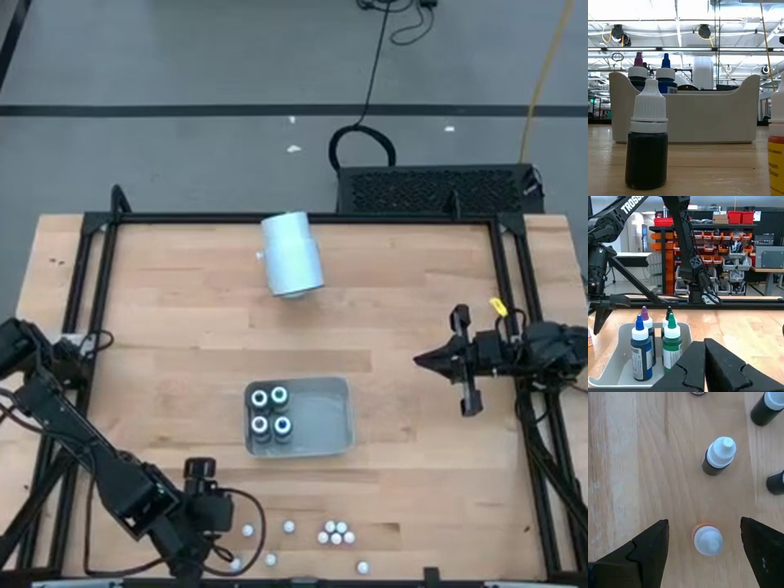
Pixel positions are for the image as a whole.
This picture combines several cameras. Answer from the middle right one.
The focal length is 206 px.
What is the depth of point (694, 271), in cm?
68.6
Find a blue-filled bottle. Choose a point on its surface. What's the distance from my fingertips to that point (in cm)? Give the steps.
Where the fingertips would meet: pixel (703, 345), depth ≈ 10.9 cm
Blue-filled bottle: pixel (640, 350), depth ≈ 34.2 cm
Ahead = object depth − fingertip depth = 34.2 − 10.9 = 23.3 cm
Right of the fingertips ≈ -8.2 cm
Down from the fingertips ≈ 4.7 cm
Distance = √(ahead² + right² + down²) = √(23.3² + (-8.2)² + 4.7²) = 25.1 cm
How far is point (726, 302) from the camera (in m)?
0.770
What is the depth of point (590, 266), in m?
0.448
